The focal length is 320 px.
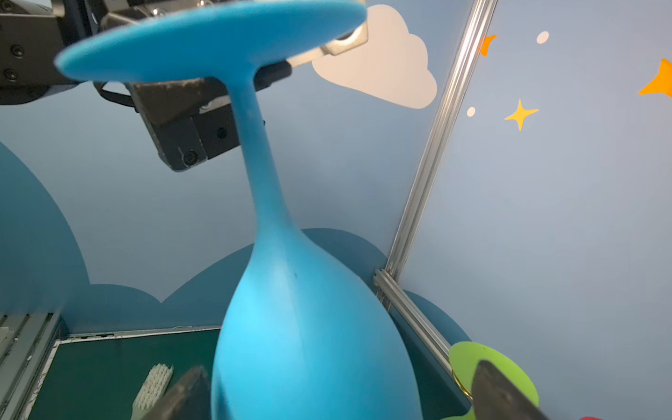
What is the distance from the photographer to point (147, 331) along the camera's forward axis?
0.623 metres

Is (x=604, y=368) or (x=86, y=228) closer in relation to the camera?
(x=604, y=368)

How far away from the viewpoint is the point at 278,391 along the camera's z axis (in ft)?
0.285

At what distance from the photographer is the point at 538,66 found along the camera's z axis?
22.68 inches

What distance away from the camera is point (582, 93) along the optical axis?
51.0 centimetres

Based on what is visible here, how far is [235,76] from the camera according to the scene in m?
0.087

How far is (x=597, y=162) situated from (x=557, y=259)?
15.5 cm

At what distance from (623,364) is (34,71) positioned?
69.6 centimetres

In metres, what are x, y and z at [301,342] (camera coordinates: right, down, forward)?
(-0.009, 0.034, 0.088)

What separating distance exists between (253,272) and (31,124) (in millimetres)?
593

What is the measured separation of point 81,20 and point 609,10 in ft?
2.218

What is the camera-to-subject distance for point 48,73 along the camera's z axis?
7.52 inches

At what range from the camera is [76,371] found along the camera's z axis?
51.4 cm

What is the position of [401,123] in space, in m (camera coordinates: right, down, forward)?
(0.151, -0.189, 0.723)

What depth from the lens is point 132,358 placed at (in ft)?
1.824

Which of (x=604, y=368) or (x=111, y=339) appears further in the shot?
(x=111, y=339)

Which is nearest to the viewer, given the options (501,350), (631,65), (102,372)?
(631,65)

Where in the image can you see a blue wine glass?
(309, 356)
